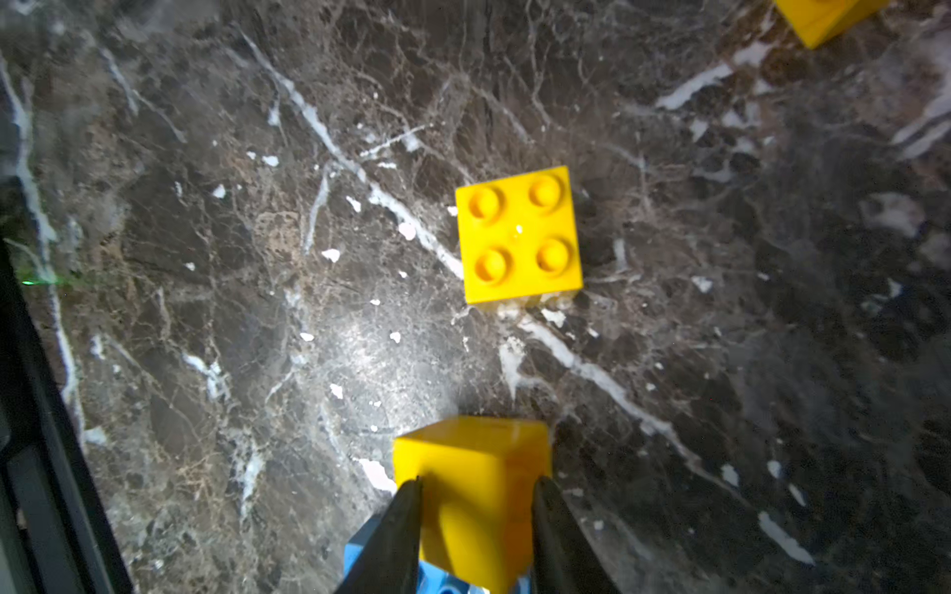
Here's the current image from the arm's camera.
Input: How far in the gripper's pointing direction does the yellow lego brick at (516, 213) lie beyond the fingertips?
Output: 3.0 cm
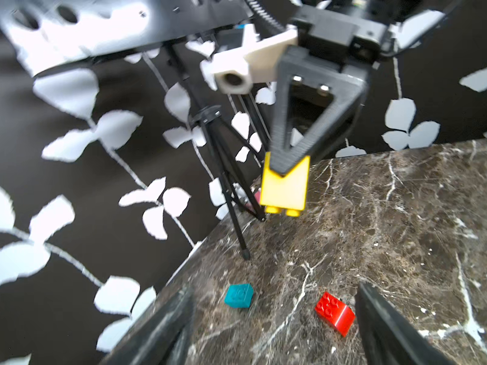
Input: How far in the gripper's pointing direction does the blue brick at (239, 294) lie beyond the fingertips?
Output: 19.1 cm
